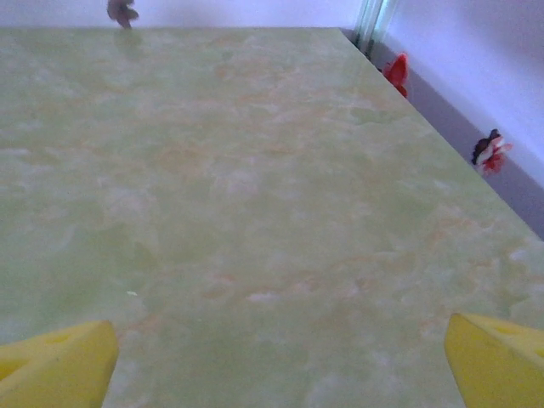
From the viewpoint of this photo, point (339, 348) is 0.169 metres away.
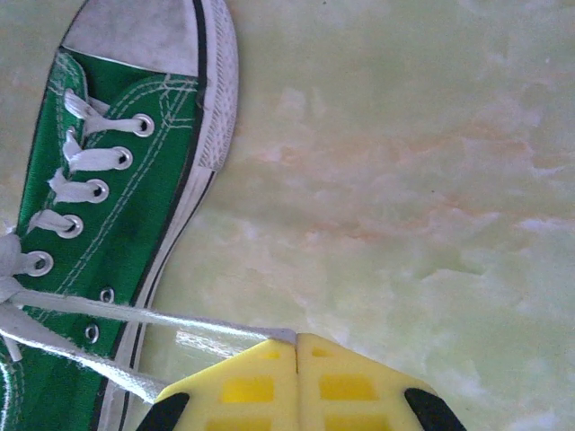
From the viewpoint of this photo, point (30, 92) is 0.199 metres away.
